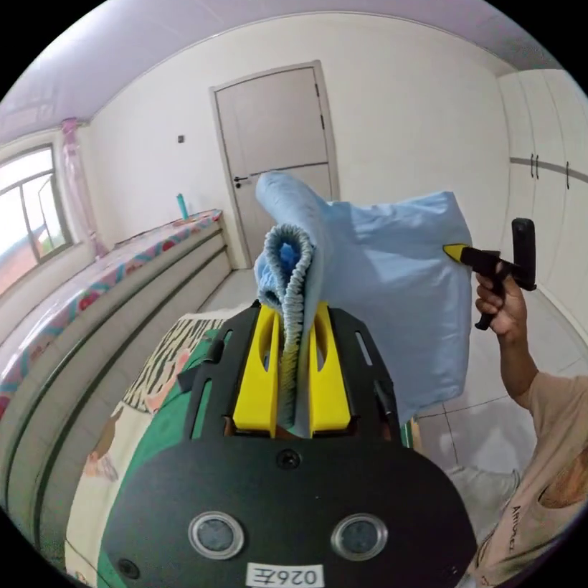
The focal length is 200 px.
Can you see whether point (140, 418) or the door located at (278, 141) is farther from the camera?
It would be the door located at (278, 141).
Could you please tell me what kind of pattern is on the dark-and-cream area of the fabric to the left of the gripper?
Zebra-like stripes
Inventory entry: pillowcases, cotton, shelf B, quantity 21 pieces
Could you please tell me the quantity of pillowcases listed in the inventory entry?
The entry lists 21 pieces.
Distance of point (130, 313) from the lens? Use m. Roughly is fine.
I'd estimate 1.1 m.
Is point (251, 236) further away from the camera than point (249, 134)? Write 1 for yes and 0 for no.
1
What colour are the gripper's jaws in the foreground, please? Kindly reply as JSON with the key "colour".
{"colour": "yellow"}
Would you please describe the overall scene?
A gripper in the foreground is holding a piece of light blue fabric, while a person on the right holds the other side with a second hand-held gripper. The room has pale walls, a closed door at the back, a window with a pink curtain on the left and tall white cupboards on the right.
